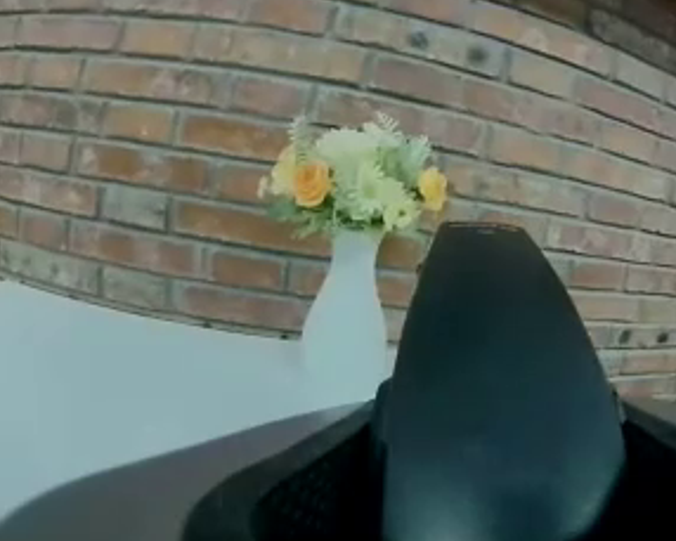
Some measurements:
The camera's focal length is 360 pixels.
Okay, the spot at pixel (391, 220) versus the spot at pixel (459, 490): which one's closer to the camera?
The spot at pixel (459, 490)
Which is nearest the camera out of the spot at pixel (646, 5) and the handset at (490, 386)?
The handset at (490, 386)
Pick the farther one: the spot at pixel (483, 150) or the spot at pixel (400, 178).
The spot at pixel (483, 150)
Compute the depth of the spot at pixel (270, 50) in camera coordinates. Give it in inches.
Approx. 17.2 inches
camera to the spot at pixel (299, 360) distance pls
Give it in inches.
Approx. 19.9 inches
Can you estimate how far the handset at (490, 386) is from the spot at pixel (400, 178) in inches?
Approx. 12.0 inches
Using depth, how far is the spot at pixel (299, 360) from the spot at pixel (483, 150) in inches?
Approx. 15.0 inches
